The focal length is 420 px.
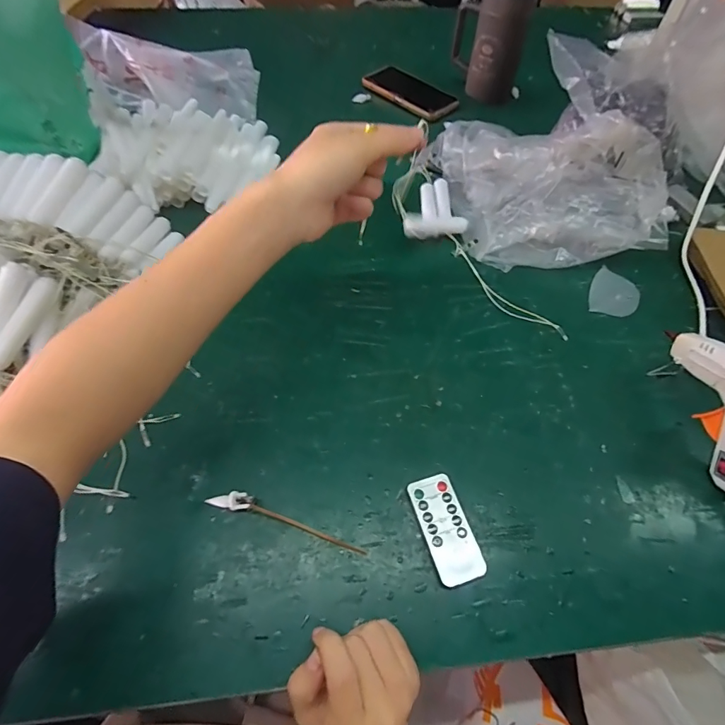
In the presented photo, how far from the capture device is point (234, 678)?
29.1 cm

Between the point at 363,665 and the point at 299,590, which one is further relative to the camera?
the point at 299,590

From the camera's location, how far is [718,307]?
1.609 feet

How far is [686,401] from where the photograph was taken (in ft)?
1.375

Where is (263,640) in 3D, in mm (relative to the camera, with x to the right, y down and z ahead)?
(-72, 203, 305)

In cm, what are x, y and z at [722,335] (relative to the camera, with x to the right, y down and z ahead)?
(40.2, -3.0, 46.6)

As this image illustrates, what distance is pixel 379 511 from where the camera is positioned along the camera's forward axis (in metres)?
0.358

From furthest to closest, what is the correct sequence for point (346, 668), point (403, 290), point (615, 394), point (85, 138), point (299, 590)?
point (85, 138), point (403, 290), point (615, 394), point (299, 590), point (346, 668)

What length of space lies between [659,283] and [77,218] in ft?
2.204

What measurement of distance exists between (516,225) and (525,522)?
0.353m

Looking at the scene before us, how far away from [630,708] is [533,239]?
0.571 meters

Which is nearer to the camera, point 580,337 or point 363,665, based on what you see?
point 363,665

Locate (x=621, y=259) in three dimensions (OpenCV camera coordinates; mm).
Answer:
(332, -132, 534)

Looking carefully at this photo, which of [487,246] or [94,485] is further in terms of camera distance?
[487,246]

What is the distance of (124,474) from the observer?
365mm

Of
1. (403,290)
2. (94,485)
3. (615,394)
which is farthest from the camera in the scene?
(403,290)

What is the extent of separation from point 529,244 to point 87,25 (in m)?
0.823

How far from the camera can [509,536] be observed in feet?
1.143

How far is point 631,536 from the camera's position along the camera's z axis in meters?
0.350

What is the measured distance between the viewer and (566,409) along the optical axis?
1.360 feet

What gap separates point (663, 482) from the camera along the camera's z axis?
0.382 m

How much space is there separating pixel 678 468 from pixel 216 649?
0.422 meters

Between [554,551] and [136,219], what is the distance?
0.546 m
